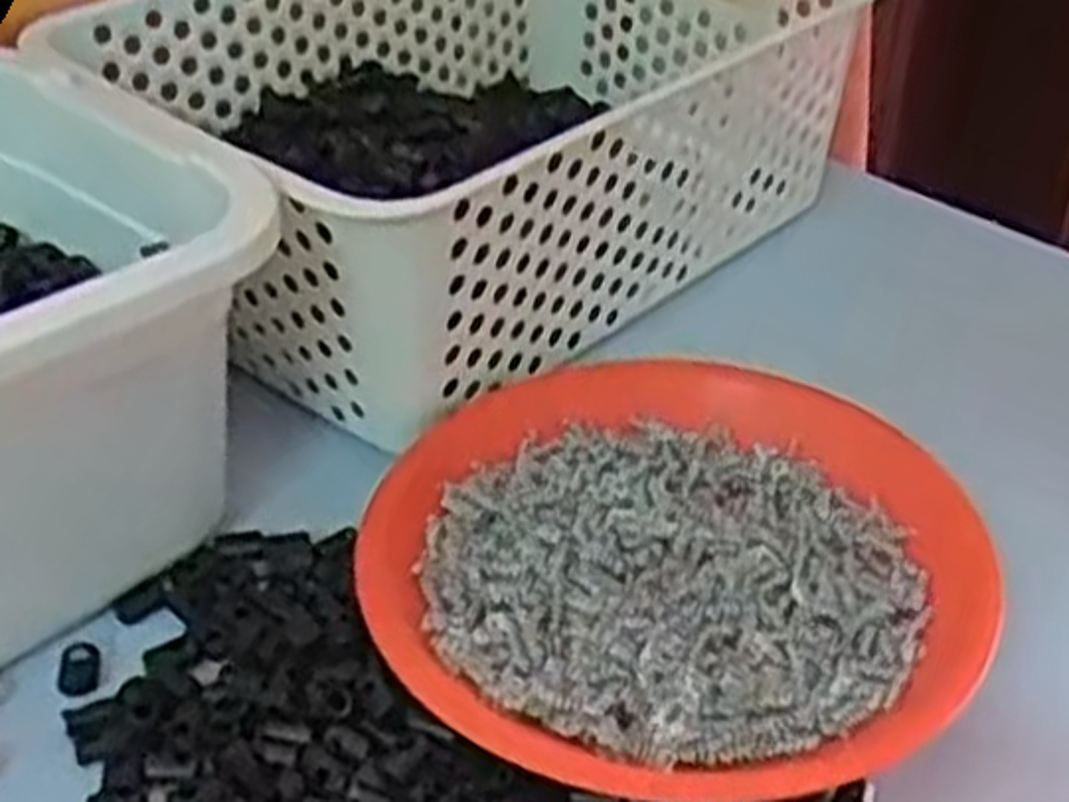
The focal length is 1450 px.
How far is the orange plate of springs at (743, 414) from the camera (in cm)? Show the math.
Edge pixels: (355, 581), (1001, 581)
Actual size ≈ 20.9 cm
Size in the image = 1001 - 355 = 646 px
Depth = focal length * actual size / size in the image = 1450 * 20.9 / 646 = 46.9 cm
